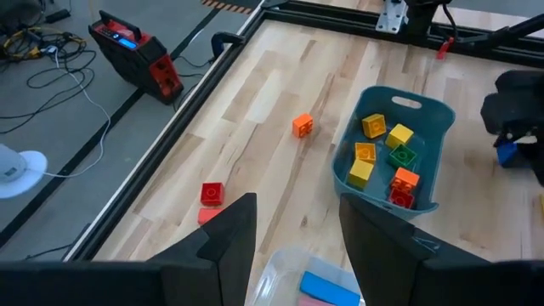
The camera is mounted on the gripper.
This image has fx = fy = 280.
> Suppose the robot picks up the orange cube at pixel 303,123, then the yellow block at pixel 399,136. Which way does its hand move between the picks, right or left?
right
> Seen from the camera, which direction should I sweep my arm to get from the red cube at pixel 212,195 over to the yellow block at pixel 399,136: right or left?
right
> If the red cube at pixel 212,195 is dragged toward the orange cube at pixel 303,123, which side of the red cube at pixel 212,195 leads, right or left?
right
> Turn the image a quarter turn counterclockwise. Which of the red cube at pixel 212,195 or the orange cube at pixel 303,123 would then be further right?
the red cube
